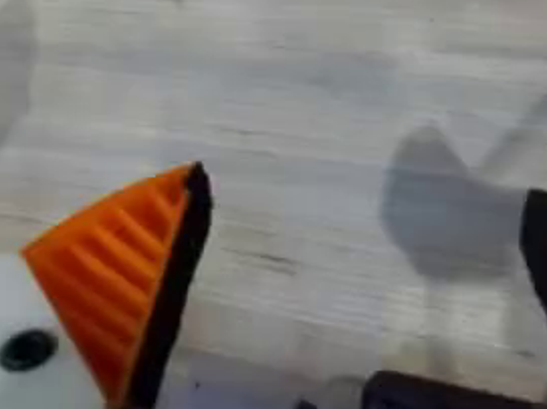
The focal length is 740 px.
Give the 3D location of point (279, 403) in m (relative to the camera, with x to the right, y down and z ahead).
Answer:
(0.004, 0.102, 0.387)

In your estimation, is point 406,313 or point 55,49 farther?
point 55,49

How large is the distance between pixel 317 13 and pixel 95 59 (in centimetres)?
12.7

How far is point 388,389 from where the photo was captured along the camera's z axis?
0.349 meters

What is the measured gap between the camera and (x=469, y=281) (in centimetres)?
33.2

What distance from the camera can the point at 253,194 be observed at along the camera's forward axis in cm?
37.1

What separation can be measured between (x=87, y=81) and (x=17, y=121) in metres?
0.053

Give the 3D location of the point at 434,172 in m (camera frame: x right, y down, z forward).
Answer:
(0.073, -0.015, 0.330)

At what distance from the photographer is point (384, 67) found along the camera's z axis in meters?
0.331

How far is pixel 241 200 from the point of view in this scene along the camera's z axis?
37.5cm

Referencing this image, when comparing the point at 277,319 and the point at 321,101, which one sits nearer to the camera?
the point at 321,101

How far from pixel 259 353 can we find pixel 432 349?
9.1 centimetres

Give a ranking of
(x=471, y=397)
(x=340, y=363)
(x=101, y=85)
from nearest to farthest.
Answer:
(x=471, y=397)
(x=340, y=363)
(x=101, y=85)

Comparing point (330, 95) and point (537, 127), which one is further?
point (330, 95)

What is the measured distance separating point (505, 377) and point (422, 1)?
17.5cm

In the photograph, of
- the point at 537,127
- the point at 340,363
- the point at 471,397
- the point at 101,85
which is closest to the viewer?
the point at 537,127

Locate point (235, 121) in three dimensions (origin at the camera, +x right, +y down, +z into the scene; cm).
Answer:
(-1.8, -4.1, 36.8)

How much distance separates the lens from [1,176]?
438 millimetres

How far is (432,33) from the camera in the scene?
0.319 meters

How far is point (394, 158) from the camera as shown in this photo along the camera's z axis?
0.337 m

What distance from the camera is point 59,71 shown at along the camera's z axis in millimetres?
408

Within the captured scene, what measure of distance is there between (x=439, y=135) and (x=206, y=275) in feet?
0.469

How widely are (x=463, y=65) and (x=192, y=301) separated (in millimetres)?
186
